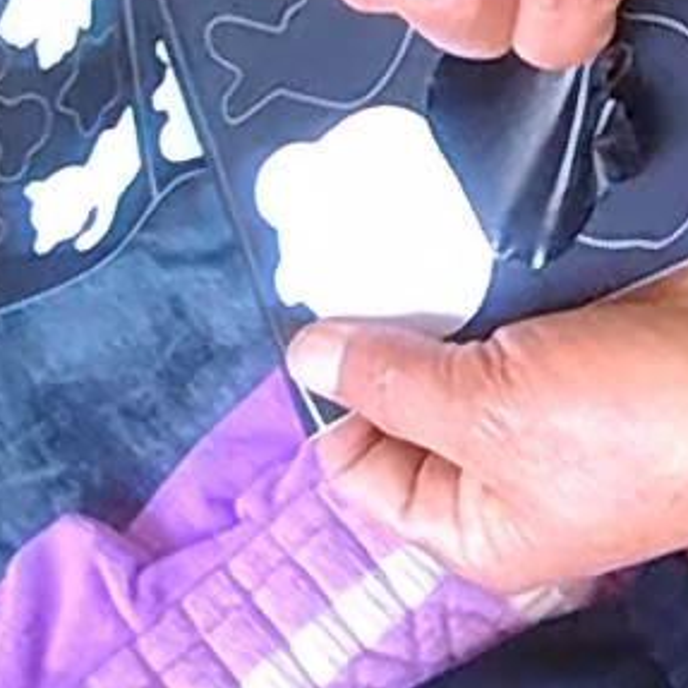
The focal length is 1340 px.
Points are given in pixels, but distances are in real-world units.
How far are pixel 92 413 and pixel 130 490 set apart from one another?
0.096 ft

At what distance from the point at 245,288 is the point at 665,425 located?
22.9 centimetres

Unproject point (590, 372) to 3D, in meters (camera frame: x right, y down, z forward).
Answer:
(0.046, 0.005, 0.250)

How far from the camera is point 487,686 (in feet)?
1.237

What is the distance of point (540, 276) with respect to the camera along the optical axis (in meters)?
0.274

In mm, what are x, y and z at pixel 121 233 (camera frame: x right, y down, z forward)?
(-70, -35, 431)

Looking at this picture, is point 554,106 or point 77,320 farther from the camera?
point 77,320

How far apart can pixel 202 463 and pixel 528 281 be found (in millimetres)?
188

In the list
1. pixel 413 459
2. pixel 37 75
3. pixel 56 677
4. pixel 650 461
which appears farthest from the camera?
pixel 37 75

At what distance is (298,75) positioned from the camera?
11.75 inches

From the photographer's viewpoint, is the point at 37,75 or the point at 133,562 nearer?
the point at 133,562

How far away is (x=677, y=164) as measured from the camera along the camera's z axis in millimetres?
258

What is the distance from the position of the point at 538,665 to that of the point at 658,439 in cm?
14.7

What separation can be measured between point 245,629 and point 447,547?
0.483 feet

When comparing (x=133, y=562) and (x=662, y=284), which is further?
(x=133, y=562)

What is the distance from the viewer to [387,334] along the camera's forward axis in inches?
11.14

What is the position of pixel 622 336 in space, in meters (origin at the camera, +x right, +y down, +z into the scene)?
(0.053, -0.001, 0.252)

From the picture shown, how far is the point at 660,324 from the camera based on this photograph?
0.252m

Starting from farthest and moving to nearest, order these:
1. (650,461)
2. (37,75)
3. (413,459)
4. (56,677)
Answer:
(37,75) → (56,677) → (413,459) → (650,461)

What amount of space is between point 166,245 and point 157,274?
10mm

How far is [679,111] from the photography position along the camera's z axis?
255 mm

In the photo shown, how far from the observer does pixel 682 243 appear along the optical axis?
262 mm

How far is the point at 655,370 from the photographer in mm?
246
